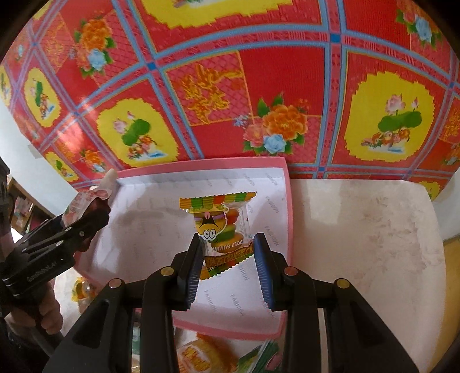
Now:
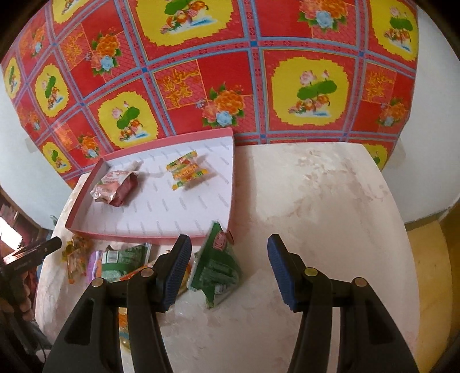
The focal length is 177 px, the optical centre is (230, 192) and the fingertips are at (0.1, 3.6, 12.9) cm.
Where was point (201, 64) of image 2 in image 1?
[246, 59]
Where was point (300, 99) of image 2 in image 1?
[379, 131]
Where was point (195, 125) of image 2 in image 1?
[231, 149]
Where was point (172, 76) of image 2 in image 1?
[196, 76]
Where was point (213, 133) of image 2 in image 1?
[257, 162]
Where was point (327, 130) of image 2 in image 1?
[394, 167]
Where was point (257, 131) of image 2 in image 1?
[315, 163]
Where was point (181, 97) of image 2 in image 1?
[211, 109]
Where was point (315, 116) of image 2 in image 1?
[389, 151]
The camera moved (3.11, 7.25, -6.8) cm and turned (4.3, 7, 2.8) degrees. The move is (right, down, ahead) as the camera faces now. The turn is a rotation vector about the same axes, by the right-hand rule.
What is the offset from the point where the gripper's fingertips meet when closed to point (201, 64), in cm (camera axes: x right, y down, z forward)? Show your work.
Same point in image 1: (246, 59)
Lens distortion: too large to triangulate
Depth by eye ≈ 18.2 cm
Right of the camera ≈ -3.7 cm
Down from the camera ≈ -16.5 cm
From the fingertips = (right, down, depth) - fingertips = (-3.7, -16.5, 18.2) - (0.1, 3.6, 12.9) = (-3.8, -20.1, 5.3) cm
If I closed now, would that point be between the fingertips? no
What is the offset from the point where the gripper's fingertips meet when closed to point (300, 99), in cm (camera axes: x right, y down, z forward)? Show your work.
Same point in image 1: (379, 131)
Lens distortion: significant, but it mostly cancels in the depth
Corrected for the turn = (379, 131) rotated by (-4.3, -7, -2.8) degrees = (340, 144)
Shift in y = 144 - 99 = 45 px
Pixels from centre = 144 - 192 = -48 px
Depth = (focal length × move down - pixels from centre × move ahead) / shift = (177 × 7.25 - (-48) × (-6.8)) / 45 = (1283.25 - 326.4) / 45 = 956.85 / 45 = 21.3 cm
Right of the camera ≈ 9.9 cm
Down from the camera ≈ -13.3 cm
From the fingertips = (right, down, depth) - fingertips = (9.9, -13.3, 21.3) - (0.1, 3.6, 12.9) = (9.8, -16.9, 8.4) cm
If I closed now, would that point be between the fingertips? no
